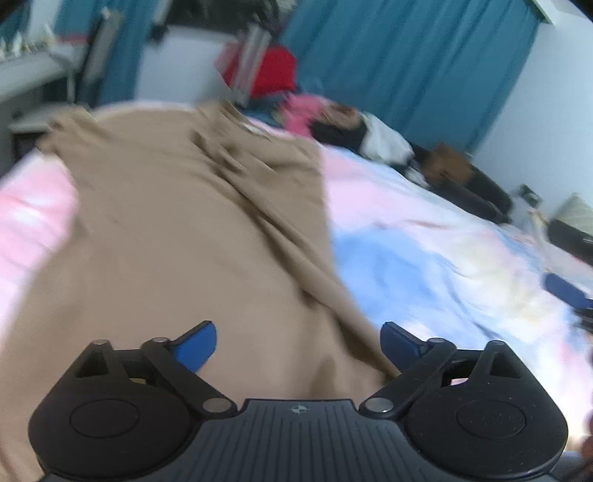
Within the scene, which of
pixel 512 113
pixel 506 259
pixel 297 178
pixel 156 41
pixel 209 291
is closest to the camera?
pixel 209 291

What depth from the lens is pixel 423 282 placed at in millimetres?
400

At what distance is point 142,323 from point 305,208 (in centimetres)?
26.8

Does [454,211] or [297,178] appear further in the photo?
[454,211]

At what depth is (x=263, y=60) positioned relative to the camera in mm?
1006

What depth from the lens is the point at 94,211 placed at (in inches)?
8.91

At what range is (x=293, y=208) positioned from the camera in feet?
1.218

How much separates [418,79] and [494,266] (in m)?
1.406

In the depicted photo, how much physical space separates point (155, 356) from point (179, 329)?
0.393ft

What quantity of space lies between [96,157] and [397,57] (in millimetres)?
1702

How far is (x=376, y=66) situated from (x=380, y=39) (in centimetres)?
18.6

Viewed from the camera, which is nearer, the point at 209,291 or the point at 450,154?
the point at 209,291

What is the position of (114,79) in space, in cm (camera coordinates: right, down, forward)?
(-102.7, -99.3, 103.9)

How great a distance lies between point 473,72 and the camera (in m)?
1.290

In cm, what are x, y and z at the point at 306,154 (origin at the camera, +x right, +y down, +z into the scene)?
(1.4, -18.8, 48.2)

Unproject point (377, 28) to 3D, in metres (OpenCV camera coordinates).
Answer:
(0.455, -1.322, 1.131)

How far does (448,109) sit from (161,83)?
6.081 feet

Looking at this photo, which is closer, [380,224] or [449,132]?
[380,224]

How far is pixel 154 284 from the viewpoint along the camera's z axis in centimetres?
20.7

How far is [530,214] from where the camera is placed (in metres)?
1.115

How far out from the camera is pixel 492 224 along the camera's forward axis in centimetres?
89.1

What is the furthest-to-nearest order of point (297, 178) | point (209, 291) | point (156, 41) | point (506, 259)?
point (156, 41) → point (506, 259) → point (297, 178) → point (209, 291)

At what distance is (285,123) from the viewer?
122.8 cm
